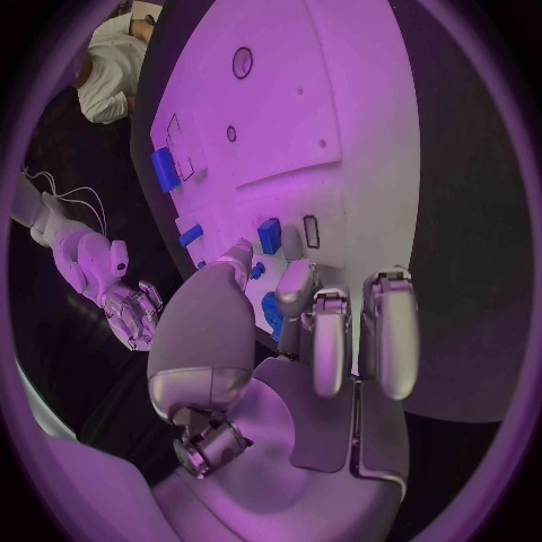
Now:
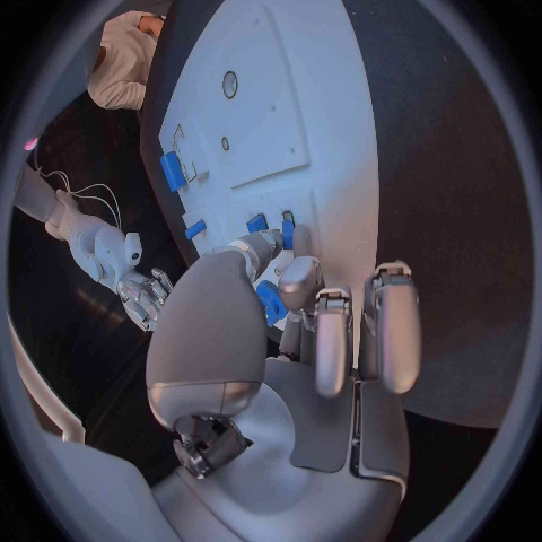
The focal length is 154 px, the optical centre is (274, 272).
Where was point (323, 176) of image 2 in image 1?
[357, 176]
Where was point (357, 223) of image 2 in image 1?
[391, 231]
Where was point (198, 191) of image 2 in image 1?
[194, 191]
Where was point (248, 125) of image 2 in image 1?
[265, 111]
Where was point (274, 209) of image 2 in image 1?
[293, 213]
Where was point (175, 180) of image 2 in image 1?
[167, 179]
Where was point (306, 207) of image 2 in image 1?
[334, 211]
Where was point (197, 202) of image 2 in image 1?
[192, 204]
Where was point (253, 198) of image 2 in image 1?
[265, 199]
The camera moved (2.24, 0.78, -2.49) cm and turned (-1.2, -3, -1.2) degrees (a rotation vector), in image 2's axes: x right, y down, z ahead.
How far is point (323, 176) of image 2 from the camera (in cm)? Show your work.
In image 1: (357, 176)
Lens distortion: too large to triangulate
Depth by eye ≈ 10.6 cm
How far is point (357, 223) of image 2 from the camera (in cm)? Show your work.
In image 1: (391, 231)
Lens distortion: too large to triangulate
Depth by eye ≈ 10.8 cm
